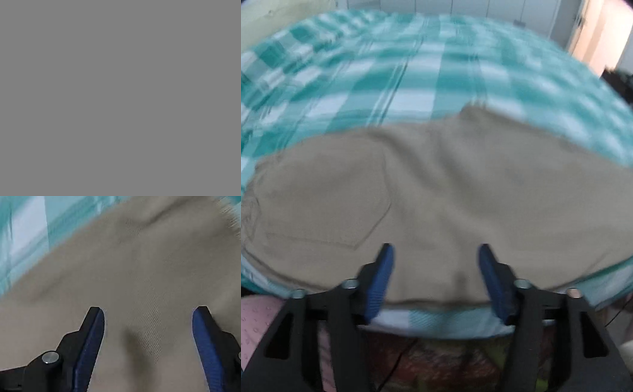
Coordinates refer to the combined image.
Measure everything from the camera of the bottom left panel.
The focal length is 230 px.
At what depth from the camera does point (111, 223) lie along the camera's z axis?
0.538 ft

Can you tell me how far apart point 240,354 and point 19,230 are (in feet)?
0.862

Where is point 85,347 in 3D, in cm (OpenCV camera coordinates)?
(-1.4, 2.1, 9.0)

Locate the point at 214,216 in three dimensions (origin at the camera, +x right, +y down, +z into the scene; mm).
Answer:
(54, -44, 120)

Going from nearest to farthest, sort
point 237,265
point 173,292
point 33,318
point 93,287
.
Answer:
point 237,265
point 173,292
point 93,287
point 33,318

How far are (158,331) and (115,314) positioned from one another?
3.3cm

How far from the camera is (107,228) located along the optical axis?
0.545ft

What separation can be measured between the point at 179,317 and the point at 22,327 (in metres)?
0.154

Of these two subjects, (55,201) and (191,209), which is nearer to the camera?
(191,209)

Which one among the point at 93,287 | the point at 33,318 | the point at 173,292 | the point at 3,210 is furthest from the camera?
the point at 3,210

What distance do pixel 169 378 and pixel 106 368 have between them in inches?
1.74

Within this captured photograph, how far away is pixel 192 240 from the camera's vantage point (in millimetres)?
127

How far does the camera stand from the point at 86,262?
174 millimetres

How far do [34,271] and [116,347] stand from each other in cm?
11.5

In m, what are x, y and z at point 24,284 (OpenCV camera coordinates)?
(-0.095, -0.006, 0.216)

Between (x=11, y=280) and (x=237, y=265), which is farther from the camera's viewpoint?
(x=11, y=280)

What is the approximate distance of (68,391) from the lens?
0.070 m

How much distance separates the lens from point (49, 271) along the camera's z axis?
0.646 ft

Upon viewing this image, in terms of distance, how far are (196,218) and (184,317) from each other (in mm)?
59

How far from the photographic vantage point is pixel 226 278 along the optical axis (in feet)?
0.369

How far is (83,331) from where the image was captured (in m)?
0.099

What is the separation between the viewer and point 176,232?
0.133m

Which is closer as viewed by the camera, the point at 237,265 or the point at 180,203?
the point at 237,265
